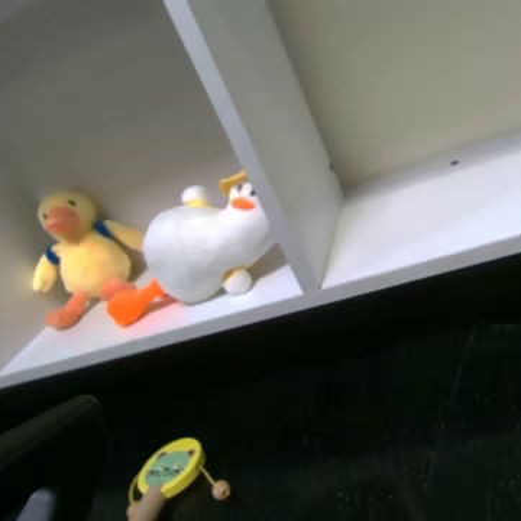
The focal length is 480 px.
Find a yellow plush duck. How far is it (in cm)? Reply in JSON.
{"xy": [89, 255], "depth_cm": 45.0}
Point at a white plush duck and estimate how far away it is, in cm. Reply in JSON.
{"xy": [207, 240], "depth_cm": 34.8}
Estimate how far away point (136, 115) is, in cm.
42.9
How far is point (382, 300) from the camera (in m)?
0.446
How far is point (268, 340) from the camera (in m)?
0.464
